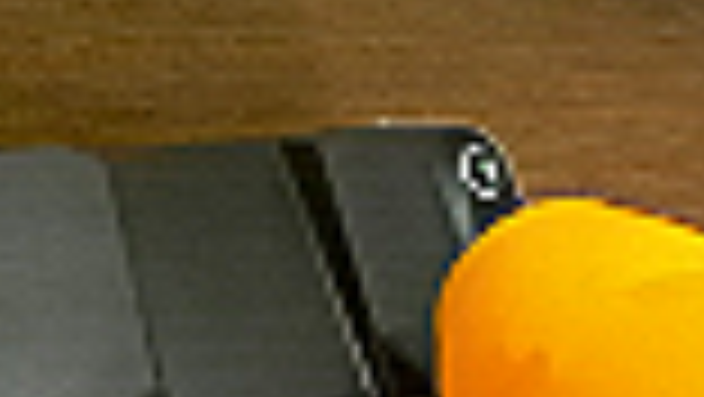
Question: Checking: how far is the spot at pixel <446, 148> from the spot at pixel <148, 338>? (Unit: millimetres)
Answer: 343 mm

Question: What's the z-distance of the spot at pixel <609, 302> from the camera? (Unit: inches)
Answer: 5.9 in

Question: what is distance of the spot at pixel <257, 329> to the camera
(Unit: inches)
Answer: 25.2 in

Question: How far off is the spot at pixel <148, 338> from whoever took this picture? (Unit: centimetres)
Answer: 59.5 cm

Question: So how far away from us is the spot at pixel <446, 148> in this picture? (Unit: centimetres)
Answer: 79.0 cm

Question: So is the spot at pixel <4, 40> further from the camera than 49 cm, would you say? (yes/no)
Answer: yes

